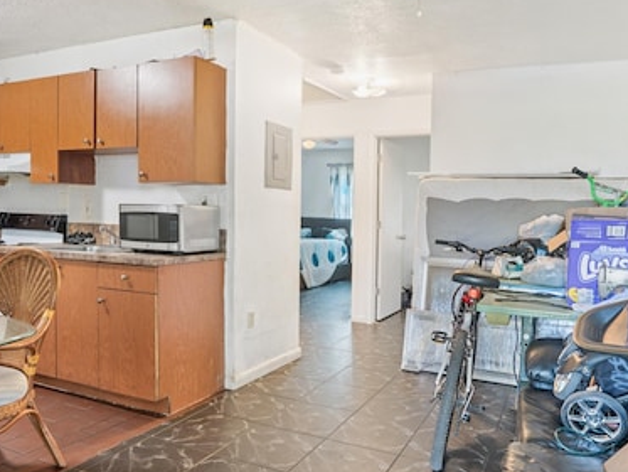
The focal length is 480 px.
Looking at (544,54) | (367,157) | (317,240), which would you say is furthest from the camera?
(317,240)

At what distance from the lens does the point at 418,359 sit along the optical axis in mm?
3624

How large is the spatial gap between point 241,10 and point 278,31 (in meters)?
0.37

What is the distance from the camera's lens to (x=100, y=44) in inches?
150

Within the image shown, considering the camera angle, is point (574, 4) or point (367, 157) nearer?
point (574, 4)

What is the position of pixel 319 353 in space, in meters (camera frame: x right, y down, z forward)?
(0.06, 0.99, 4.11)

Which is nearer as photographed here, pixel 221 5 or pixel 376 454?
pixel 376 454

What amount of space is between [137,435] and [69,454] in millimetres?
315

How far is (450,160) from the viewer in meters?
4.18

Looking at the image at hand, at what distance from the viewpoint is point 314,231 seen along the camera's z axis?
29.3ft

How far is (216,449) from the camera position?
2.50 metres

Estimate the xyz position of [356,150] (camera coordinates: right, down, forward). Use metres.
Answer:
(0.49, -0.94, 5.29)

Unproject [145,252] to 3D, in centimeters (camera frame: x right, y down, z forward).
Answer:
(-105, 10, 322)

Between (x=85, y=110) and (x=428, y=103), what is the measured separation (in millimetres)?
3123

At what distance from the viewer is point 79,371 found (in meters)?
3.22

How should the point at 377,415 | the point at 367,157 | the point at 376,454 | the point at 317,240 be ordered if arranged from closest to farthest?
the point at 376,454, the point at 377,415, the point at 367,157, the point at 317,240

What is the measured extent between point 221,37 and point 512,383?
123 inches

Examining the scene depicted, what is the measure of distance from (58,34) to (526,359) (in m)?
3.80

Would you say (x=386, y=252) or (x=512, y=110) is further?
(x=386, y=252)

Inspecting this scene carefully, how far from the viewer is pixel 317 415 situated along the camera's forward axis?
2867 mm

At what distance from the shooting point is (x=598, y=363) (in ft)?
4.82

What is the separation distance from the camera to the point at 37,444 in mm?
2632

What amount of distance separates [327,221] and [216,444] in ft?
22.3
